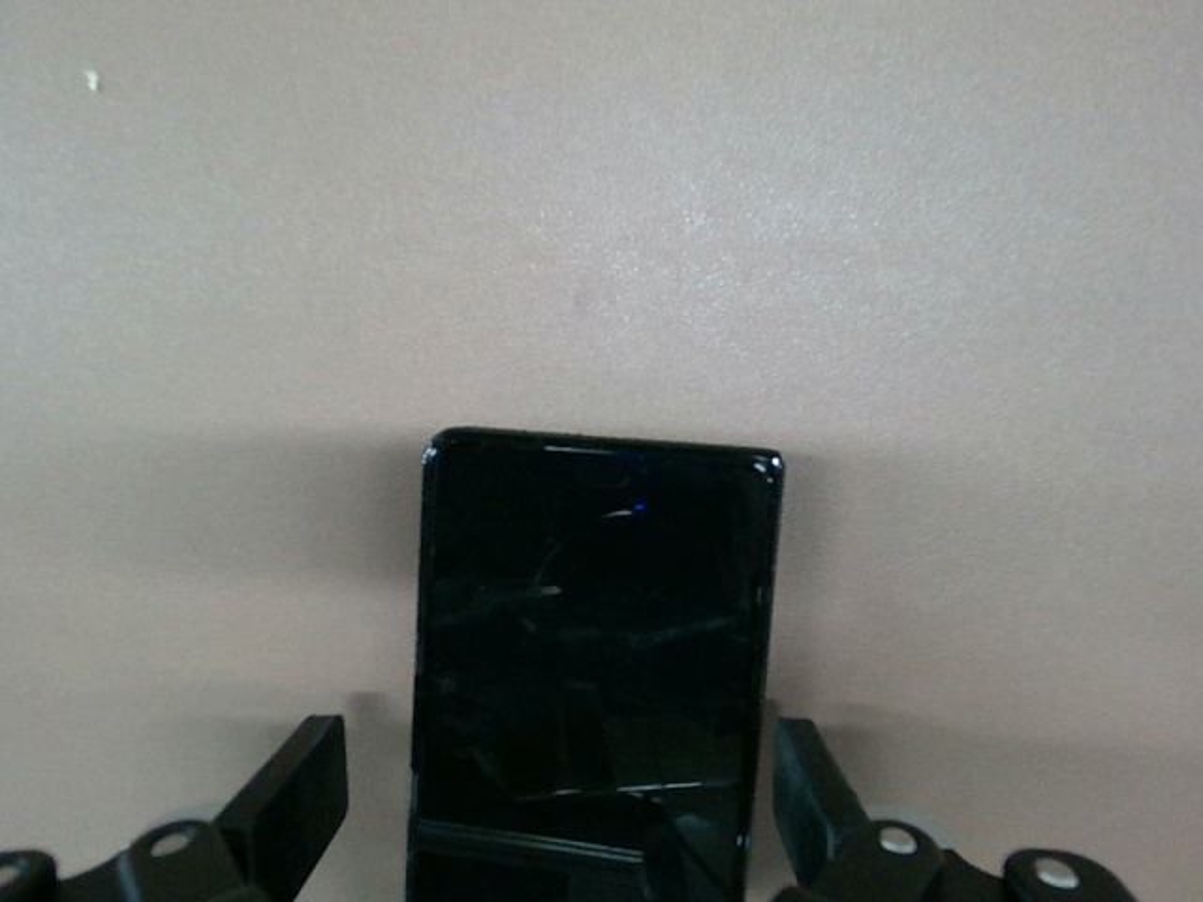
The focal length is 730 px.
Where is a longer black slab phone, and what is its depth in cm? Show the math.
Location: (594, 583)
Endpoints: (417, 664), (763, 678)
Size in pixels = sqrt((763 - 417)**2 + (678 - 664)**2) = 346 px
Real size ~ 6.9 cm
Depth = focal length * real size / size in pixels = 730 * 6.9 / 346 = 14.6 cm
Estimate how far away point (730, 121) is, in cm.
14.2
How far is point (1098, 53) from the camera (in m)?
0.137
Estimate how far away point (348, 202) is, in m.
0.148
